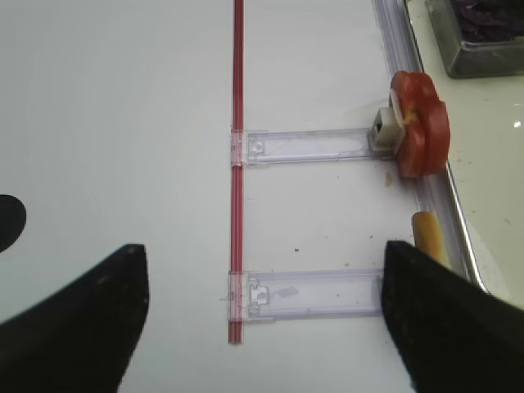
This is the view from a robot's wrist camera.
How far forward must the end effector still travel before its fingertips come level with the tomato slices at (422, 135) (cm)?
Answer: approximately 20.2cm
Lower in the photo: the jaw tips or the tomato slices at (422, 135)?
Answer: the jaw tips
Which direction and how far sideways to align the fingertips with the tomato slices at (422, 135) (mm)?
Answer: 125mm to the right
